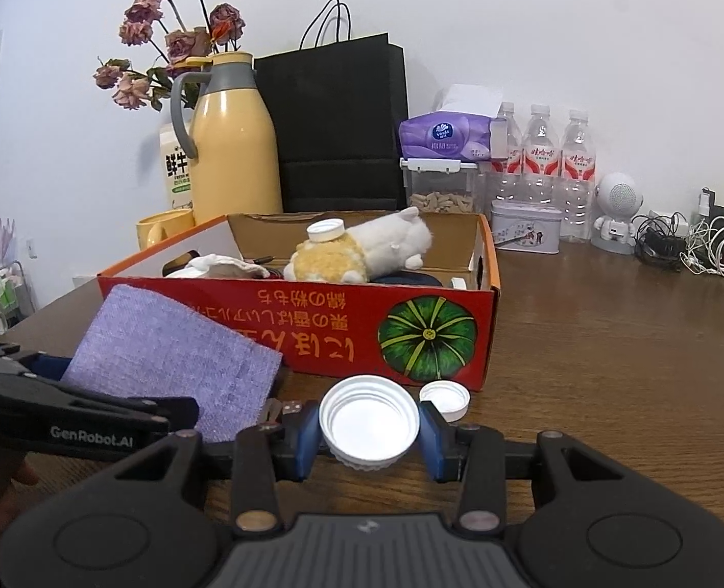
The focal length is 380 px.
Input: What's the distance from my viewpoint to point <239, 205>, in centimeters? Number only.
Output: 50.9
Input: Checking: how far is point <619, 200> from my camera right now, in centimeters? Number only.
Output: 49.4
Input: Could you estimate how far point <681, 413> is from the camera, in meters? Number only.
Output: 0.180
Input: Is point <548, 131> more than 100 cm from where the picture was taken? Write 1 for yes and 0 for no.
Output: 0
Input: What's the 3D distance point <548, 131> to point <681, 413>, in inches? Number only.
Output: 19.7
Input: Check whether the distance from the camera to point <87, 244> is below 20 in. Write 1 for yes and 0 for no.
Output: 0
